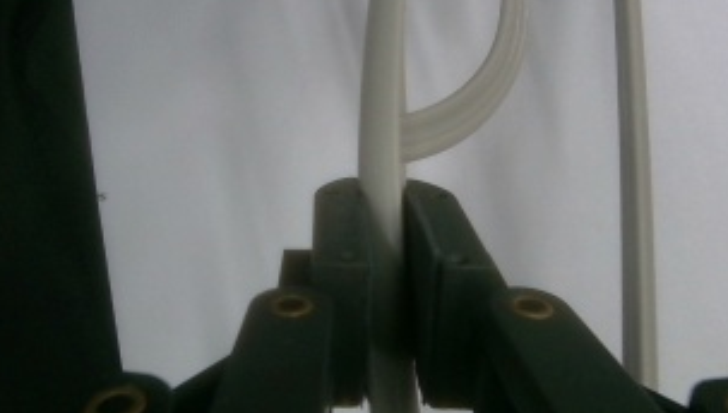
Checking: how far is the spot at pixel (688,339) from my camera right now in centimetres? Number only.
22.0
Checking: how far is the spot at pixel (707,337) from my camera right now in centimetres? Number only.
22.1
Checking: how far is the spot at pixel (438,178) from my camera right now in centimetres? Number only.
22.0
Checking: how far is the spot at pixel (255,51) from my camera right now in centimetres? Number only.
22.0
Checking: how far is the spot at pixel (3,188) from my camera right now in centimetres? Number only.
26.3
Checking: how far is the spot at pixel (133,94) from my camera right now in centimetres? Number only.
21.0
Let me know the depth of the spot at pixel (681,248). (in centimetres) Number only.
22.8
